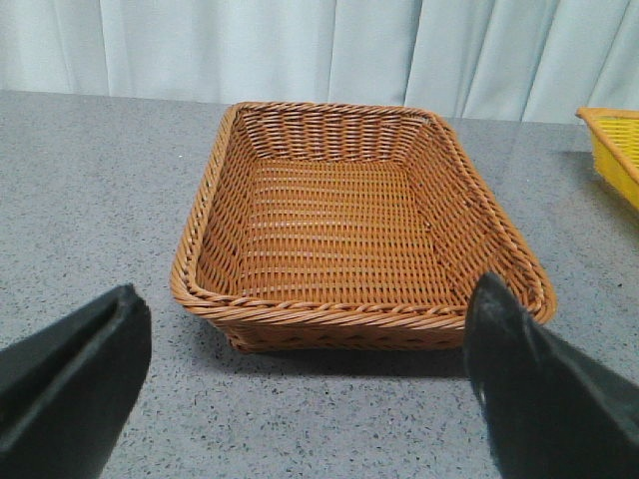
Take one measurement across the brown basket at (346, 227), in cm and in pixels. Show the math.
True size ≈ 24.3 cm
Opposite edges: (186, 227), (513, 227)
Size in pixels = 513 - 186 = 327 px
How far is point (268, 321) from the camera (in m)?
0.275
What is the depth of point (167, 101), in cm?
72.0
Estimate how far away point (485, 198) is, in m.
0.407
